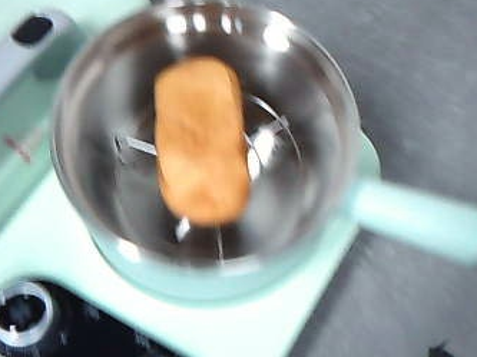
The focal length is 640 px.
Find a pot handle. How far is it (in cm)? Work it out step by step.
Position in the image: (449, 227)
Edges: (411, 244), (428, 192)
Size in pixels = √((428 − 411)² + (244 − 192)²) = 55 px
True size ≈ 3.0 cm
Distance from the camera = focal length × true size ÷ size in pixels = 640 × 3.0 ÷ 55 = 34.9 cm
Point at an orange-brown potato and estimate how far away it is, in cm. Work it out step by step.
Position in the image: (204, 182)
Edges: (192, 57), (207, 226)
Size in pixels = √((207 − 192)² + (226 − 57)²) = 170 px
True size ≈ 9.3 cm
Distance from the camera = focal length × true size ÷ size in pixels = 640 × 9.3 ÷ 170 = 35.0 cm
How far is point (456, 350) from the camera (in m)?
0.450
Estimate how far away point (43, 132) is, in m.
0.379
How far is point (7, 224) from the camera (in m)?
0.387
